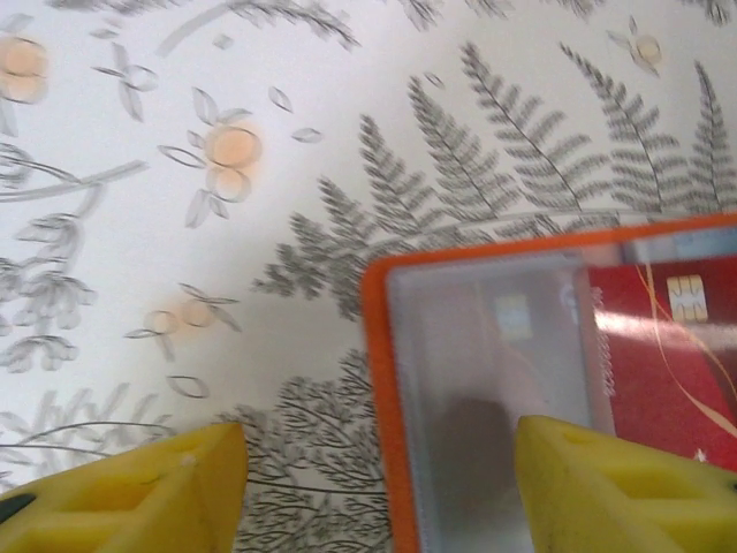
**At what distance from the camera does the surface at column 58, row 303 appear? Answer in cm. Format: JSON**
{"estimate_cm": 10.7}

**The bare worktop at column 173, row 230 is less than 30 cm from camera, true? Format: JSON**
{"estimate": true}

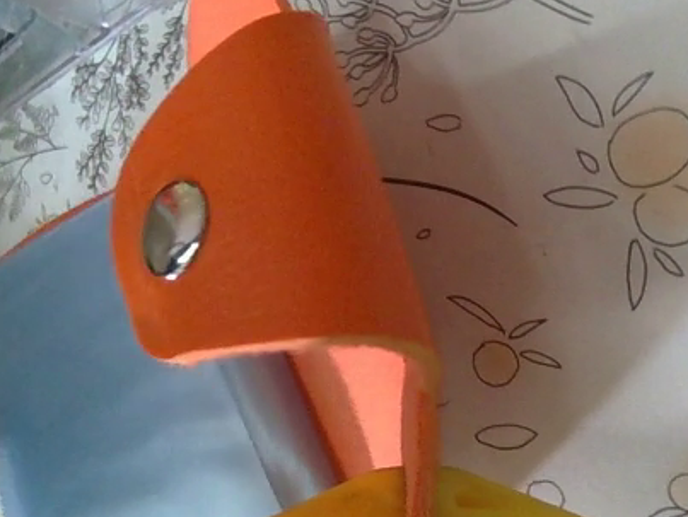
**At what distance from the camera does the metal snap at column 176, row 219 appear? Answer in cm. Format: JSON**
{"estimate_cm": 6.8}

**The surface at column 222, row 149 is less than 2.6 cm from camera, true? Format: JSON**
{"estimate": false}

